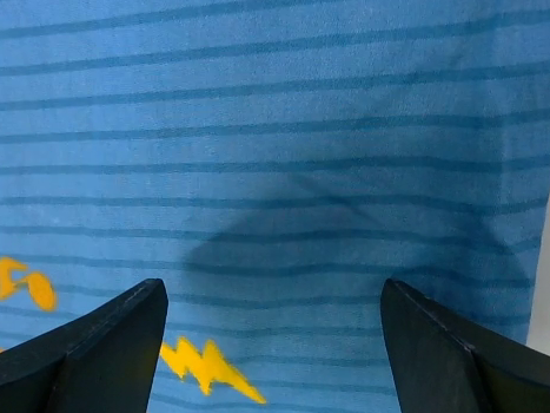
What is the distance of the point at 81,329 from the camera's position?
0.099 meters

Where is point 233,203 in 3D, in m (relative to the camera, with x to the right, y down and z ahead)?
(-0.014, -0.001, 0.153)

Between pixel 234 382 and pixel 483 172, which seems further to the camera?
pixel 234 382

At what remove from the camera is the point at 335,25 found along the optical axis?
13.0 centimetres

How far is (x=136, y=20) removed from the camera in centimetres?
14.3

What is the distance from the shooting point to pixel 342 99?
13.5cm

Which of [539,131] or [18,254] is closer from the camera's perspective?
[539,131]

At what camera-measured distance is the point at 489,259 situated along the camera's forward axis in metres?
0.132

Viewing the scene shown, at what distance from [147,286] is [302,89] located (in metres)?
0.074

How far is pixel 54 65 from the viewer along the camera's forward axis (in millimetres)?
155

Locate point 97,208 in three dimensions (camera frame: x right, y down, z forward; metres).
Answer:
(-0.064, 0.001, 0.167)

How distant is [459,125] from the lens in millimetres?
127

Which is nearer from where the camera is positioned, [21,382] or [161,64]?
[21,382]

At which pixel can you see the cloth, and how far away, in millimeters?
[252, 97], 141 millimeters

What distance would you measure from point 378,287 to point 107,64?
0.370 feet

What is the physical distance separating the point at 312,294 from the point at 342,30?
0.082 m

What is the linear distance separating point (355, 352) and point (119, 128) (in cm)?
11.0

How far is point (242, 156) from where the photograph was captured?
148 millimetres
